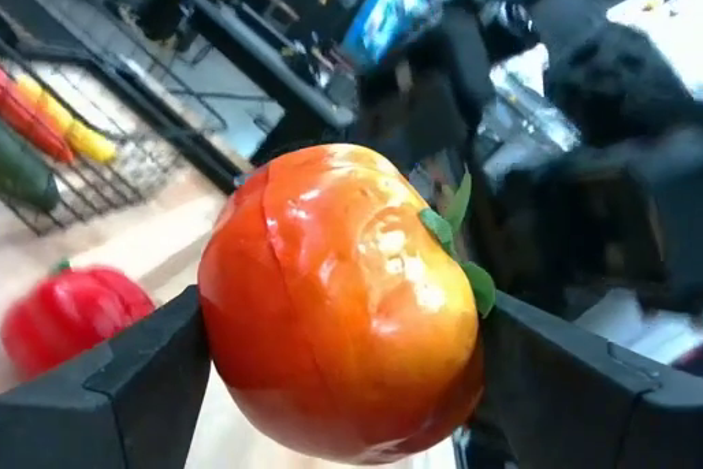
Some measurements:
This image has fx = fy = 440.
Should the end effector go left or right so it's aligned with the red pepper at column 88, row 302?

left

Along the tool's pointing axis, how far past the tip is the red pepper at column 88, row 302?

4.9 inches

To center the orange-red tomato at column 337, row 293 on the gripper's axis, what sideways and vertical motion is required?

left by 0.2 inches and up by 0.7 inches

what is distance of the orange-red tomato at column 337, row 293 to the camera

3.1 inches

